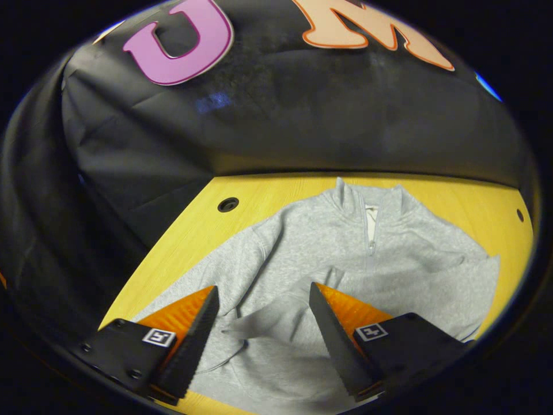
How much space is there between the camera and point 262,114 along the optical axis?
34.6 centimetres

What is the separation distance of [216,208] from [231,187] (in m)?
0.095

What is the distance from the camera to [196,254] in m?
0.323

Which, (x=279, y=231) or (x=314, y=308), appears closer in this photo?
(x=314, y=308)

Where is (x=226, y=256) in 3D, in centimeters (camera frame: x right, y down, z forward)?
(-8.2, 9.3, 29.1)

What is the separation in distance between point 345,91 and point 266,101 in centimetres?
16.2

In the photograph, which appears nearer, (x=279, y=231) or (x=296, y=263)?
(x=296, y=263)

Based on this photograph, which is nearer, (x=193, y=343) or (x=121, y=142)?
(x=193, y=343)

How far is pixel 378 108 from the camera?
0.902 feet

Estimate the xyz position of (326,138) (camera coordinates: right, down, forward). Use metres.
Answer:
(0.109, -0.169, 0.364)

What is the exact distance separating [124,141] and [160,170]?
0.158m

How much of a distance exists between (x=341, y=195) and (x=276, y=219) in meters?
0.139

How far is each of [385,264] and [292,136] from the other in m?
0.334

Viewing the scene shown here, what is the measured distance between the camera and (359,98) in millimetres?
275

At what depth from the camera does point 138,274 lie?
0.292 meters

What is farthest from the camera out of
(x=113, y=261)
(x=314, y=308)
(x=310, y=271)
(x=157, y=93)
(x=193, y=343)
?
(x=113, y=261)

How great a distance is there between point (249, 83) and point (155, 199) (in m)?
0.503

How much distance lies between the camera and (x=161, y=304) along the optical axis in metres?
0.224

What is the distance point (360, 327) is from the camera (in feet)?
0.244

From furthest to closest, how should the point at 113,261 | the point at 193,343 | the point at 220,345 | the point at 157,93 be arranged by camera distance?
the point at 113,261 → the point at 157,93 → the point at 220,345 → the point at 193,343

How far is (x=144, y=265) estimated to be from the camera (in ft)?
1.029

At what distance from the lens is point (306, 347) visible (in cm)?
15.1

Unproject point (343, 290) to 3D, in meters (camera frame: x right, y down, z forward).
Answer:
(0.090, 0.122, 0.209)
